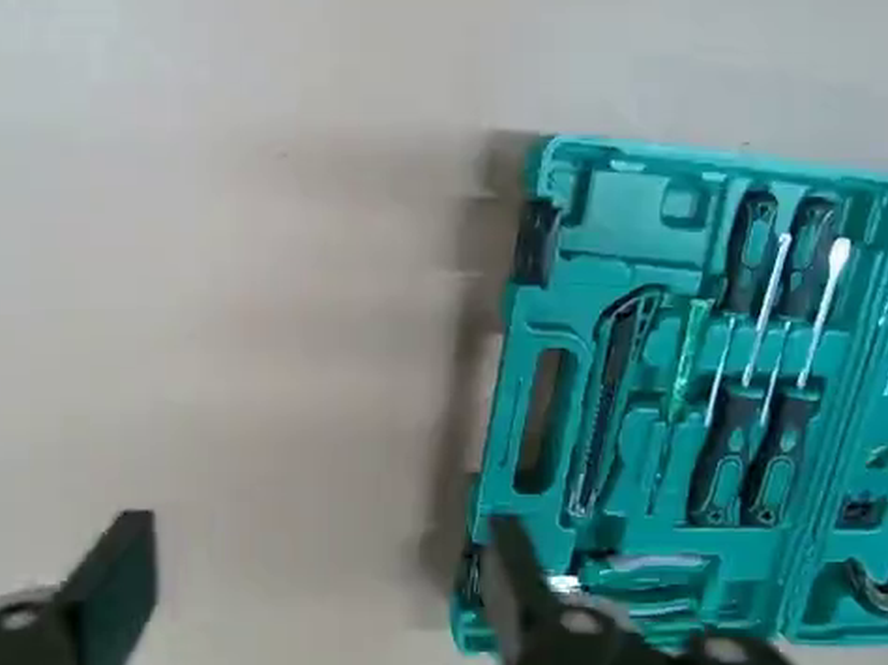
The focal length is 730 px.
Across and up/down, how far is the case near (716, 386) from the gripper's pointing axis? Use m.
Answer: Aligning the claw with the case near (716, 386) in gripper coordinates takes 0.238 meters to the right and 0.046 meters down.
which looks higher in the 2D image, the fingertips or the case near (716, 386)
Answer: The case near (716, 386) is higher in the 2D image.
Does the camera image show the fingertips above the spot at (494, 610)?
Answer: Yes.
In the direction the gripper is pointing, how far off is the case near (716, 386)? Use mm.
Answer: Along the tool axis, the case near (716, 386) sits beyond the tool tip by 325 millimeters.
